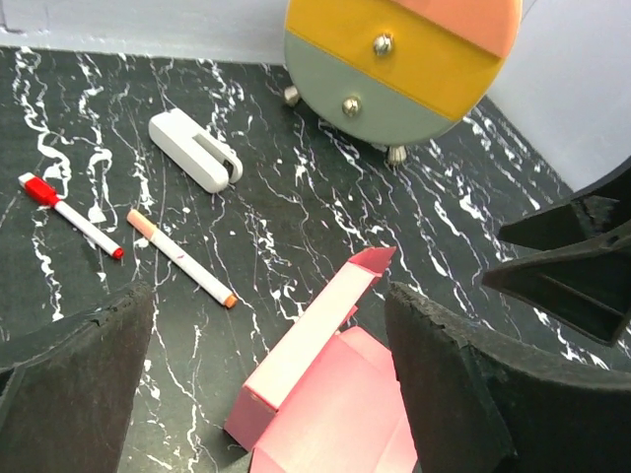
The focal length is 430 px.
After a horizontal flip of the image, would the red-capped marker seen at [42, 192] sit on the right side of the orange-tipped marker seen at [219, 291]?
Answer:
yes
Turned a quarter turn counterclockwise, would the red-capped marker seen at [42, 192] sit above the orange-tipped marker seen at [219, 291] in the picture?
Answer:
no
